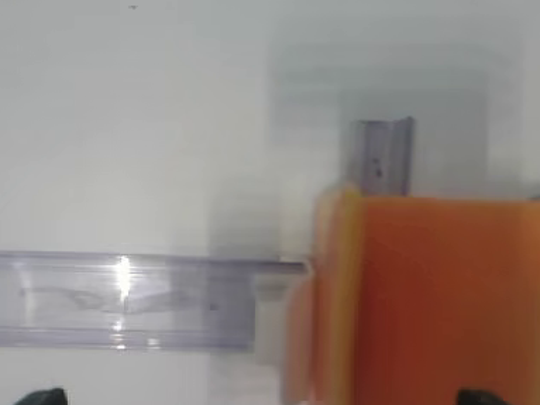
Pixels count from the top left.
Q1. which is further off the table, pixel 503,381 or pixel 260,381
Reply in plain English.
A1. Pixel 503,381 is higher.

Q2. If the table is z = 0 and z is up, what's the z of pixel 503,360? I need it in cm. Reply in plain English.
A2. It's 7.5 centimeters up.

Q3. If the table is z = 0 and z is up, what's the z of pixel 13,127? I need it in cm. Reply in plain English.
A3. It's 0.0 centimeters up.

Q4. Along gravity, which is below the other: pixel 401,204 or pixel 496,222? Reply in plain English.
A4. It's pixel 401,204.

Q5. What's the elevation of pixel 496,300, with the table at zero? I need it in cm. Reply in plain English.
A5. It's 7.2 centimeters up.

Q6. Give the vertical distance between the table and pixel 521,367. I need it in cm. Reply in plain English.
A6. Its height is 7.9 centimeters.

